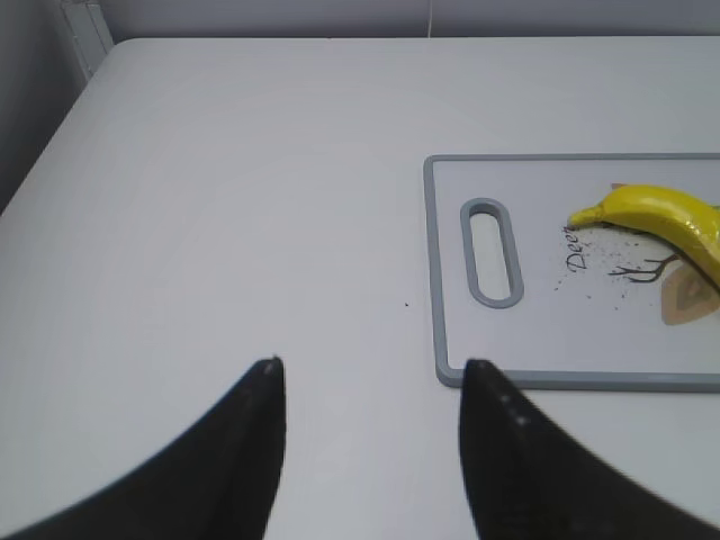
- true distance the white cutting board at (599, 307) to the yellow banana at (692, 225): 9 centimetres
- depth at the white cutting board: 40 centimetres
